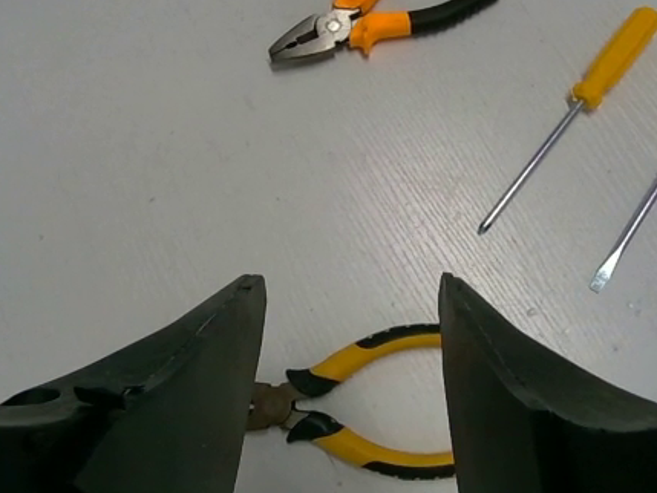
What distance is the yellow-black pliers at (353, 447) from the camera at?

0.297 m

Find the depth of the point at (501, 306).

0.313 m

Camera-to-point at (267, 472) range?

0.309 m

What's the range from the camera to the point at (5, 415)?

0.068 m

